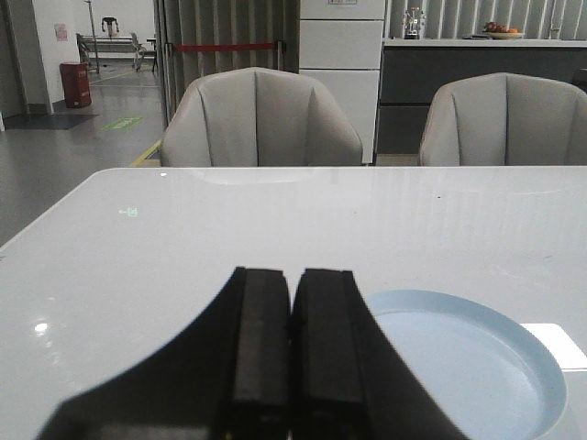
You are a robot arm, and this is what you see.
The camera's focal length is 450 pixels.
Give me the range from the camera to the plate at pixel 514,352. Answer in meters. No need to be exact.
0.39 m
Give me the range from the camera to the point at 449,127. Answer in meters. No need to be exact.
1.06 m
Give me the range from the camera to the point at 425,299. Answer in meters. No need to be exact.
0.46 m
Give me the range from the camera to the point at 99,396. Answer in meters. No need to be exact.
0.07 m
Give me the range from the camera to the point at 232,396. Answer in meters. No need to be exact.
0.07 m
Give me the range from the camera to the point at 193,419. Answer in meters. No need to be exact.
0.06 m
